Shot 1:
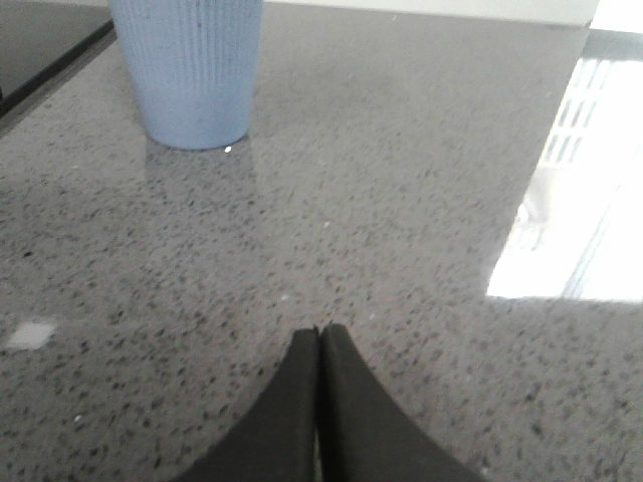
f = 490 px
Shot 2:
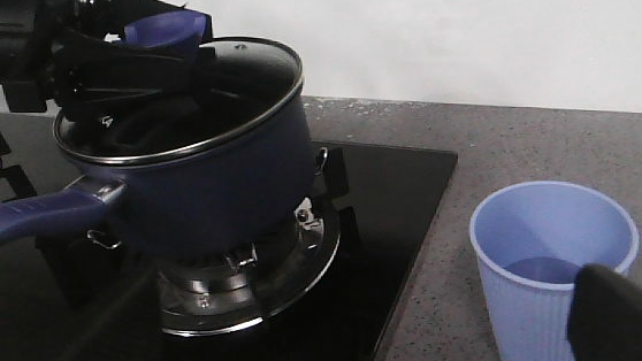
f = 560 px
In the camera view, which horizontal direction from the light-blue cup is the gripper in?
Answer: left
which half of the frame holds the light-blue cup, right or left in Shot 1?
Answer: left
